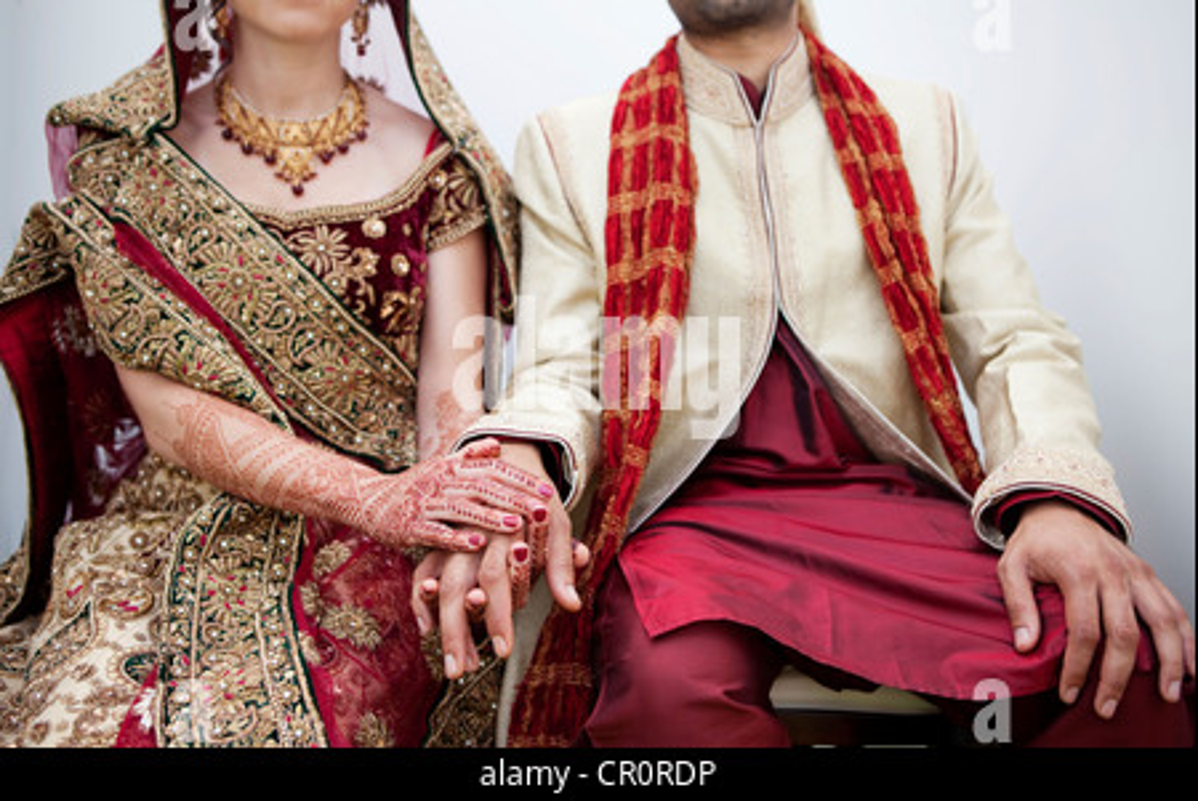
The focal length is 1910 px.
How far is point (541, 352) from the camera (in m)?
2.005
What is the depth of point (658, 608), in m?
1.770
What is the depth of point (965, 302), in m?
2.067
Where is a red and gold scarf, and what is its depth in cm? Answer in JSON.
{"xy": [664, 302], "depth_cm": 196.8}
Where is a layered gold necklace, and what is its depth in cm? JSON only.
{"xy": [294, 134], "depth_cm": 204.6}
